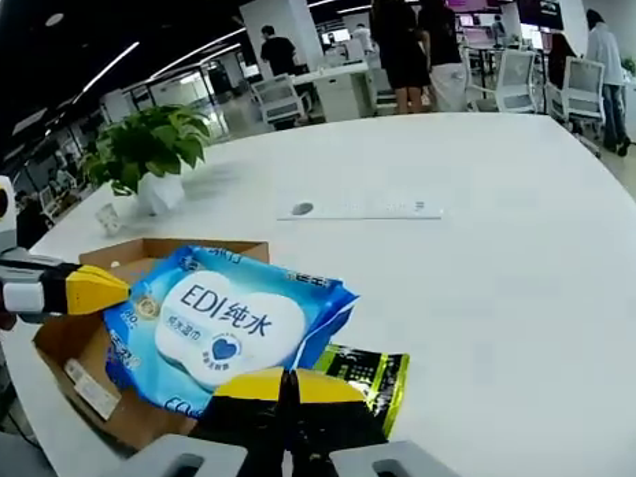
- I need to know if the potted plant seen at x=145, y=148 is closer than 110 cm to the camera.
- yep
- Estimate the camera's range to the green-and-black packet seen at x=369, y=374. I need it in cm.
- The camera is 25.6 cm from the green-and-black packet seen at x=369, y=374.
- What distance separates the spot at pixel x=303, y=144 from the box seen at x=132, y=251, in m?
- Estimated: 0.595 m.
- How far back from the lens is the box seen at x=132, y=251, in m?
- Depth: 0.475 m.
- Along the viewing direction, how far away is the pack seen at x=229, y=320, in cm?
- Close to 16.7 cm.
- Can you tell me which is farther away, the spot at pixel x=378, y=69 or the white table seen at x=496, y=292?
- It would be the spot at pixel x=378, y=69.
